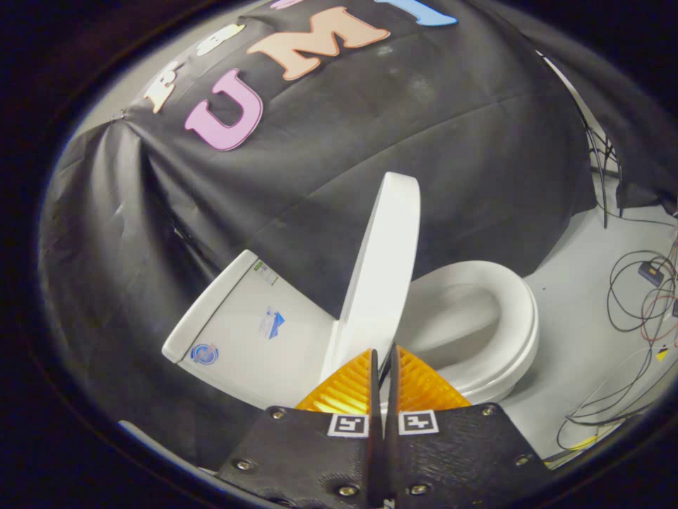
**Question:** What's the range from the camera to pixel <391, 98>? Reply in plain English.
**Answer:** Roughly 49.7 centimeters.

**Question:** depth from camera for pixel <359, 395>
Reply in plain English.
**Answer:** Looks like 8.6 centimeters.

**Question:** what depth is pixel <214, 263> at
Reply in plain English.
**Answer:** The depth is 73.9 centimeters.

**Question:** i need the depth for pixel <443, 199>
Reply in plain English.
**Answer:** Approximately 61.8 centimeters.

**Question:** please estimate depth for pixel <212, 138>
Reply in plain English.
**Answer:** That's 67.1 centimeters.

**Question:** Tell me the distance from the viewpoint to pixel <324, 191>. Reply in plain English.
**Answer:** Depth: 69.8 centimeters.

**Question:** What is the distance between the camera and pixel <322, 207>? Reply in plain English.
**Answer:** Roughly 72.8 centimeters from the viewpoint.

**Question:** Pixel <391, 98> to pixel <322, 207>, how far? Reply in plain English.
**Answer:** 44.1 centimeters or so.

